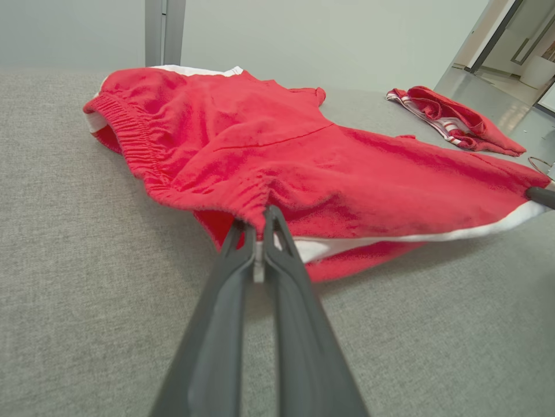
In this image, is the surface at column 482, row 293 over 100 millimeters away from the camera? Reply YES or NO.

YES

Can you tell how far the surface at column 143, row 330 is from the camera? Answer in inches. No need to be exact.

About 5 inches from the camera.

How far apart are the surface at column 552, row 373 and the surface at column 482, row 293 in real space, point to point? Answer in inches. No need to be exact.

Looks like 3 inches.

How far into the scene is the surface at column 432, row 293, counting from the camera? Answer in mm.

About 208 millimeters from the camera.

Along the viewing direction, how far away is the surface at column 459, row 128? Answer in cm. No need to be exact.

Around 44 centimeters.

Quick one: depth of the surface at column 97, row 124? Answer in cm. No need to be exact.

About 19 centimeters.

